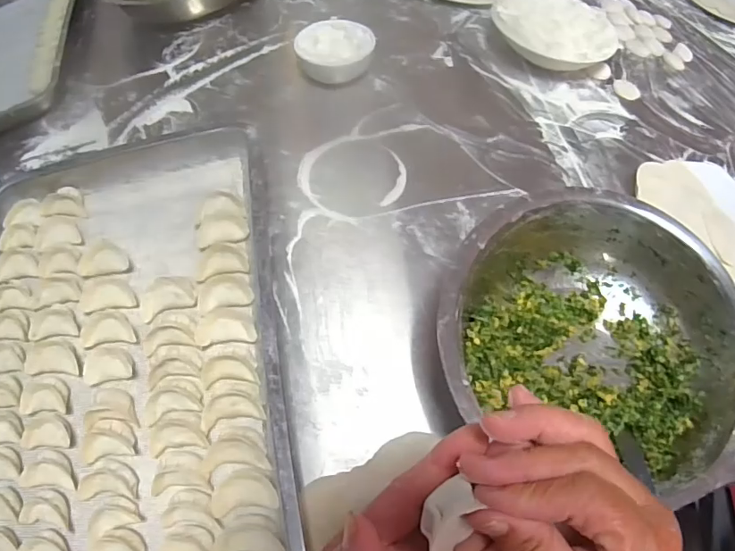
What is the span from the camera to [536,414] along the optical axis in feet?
0.687

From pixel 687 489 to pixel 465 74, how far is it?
0.552 m

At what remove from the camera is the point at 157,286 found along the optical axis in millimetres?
491

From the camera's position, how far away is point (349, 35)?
0.658m

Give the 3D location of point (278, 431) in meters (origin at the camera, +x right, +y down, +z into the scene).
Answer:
(-0.068, 0.117, 0.398)

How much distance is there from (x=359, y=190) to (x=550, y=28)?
0.351 meters

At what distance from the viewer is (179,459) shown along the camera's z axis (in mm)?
408

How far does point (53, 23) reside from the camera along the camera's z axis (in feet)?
2.414

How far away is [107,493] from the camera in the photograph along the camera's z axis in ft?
1.337

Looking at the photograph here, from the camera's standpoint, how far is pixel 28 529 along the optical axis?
39.0cm

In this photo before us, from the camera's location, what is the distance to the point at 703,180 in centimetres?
56.4

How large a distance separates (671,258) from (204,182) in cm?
48.2

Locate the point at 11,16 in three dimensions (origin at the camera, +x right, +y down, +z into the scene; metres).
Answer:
(-0.746, -0.565, 0.882)

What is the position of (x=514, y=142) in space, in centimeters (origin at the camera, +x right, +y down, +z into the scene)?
(16.9, -15.7, 61.2)

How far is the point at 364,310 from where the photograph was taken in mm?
505
